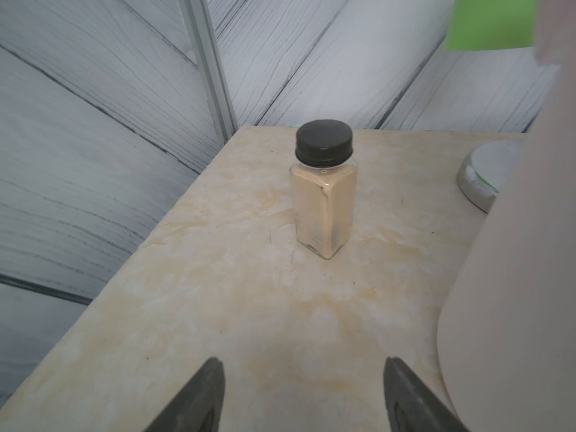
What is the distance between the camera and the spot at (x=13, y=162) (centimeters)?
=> Approx. 20.6 cm.
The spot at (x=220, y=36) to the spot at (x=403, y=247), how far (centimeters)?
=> Approx. 38.7 cm.
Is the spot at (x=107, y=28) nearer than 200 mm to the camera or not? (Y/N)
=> N.
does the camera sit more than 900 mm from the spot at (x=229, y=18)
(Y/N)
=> N.
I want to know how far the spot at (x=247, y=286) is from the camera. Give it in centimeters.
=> Approx. 21.2 cm.
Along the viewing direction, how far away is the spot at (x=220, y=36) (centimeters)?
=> Approx. 38.4 cm.
